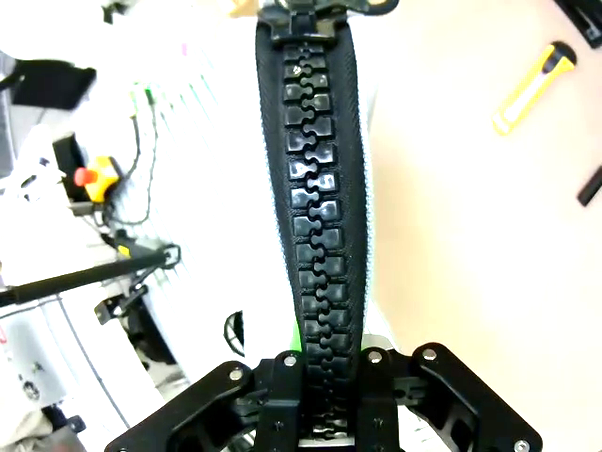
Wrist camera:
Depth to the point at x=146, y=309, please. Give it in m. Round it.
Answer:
0.72 m.
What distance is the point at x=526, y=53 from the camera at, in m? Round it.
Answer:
0.28 m.
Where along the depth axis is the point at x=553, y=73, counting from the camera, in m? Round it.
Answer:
0.27 m.
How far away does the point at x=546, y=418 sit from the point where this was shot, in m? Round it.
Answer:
0.32 m.
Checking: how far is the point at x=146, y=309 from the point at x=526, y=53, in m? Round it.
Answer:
0.84 m.
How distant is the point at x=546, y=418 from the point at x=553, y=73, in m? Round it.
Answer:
0.42 m.
